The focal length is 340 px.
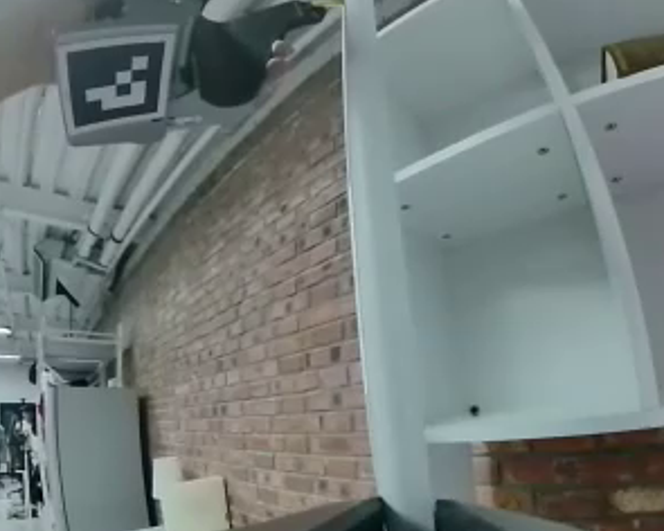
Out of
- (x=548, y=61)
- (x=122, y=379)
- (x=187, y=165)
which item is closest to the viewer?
(x=548, y=61)

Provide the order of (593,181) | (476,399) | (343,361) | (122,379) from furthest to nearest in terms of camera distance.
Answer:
(122,379) → (343,361) → (476,399) → (593,181)

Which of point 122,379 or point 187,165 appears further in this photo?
point 122,379

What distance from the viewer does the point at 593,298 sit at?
0.405 m

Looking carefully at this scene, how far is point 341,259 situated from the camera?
3.122 ft

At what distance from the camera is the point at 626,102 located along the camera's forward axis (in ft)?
0.880

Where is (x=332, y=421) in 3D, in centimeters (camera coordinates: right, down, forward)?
(-1.2, 40.6, 83.9)

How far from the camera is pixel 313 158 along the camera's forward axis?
1.174 meters

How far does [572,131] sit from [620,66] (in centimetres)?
9.2

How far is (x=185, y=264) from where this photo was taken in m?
1.856

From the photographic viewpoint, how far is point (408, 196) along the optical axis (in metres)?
0.469

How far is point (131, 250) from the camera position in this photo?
117.35 inches

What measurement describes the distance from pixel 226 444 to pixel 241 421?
0.549 feet

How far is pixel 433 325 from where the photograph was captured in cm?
49.8

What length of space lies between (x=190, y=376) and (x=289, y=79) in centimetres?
138.5

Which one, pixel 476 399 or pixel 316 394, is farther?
pixel 316 394

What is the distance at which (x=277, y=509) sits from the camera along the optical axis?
0.932 meters

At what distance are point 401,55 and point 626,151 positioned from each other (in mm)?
420

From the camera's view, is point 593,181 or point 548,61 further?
point 548,61

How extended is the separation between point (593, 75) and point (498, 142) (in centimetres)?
38.3

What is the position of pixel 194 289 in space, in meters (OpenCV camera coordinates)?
(-0.673, 0.100, 1.686)

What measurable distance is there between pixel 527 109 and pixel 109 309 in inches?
162.17

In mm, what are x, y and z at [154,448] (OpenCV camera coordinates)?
(-1137, 1050, 1856)
